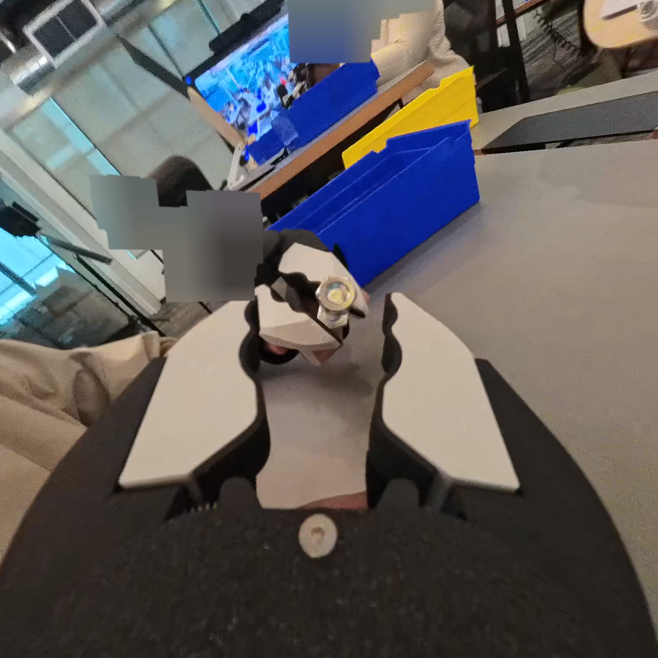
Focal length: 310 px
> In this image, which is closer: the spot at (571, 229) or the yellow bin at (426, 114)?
The spot at (571, 229).
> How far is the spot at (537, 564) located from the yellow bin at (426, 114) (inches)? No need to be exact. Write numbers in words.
Thirty inches.
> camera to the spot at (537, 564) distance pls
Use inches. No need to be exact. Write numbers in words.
Two inches.
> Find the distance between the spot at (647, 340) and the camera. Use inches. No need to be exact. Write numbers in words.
Eight inches.
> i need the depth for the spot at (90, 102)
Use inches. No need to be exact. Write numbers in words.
One hundred fifty inches.
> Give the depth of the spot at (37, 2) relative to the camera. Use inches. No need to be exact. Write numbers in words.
One hundred thirteen inches.
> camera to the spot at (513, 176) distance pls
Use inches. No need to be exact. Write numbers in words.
Seventeen inches.
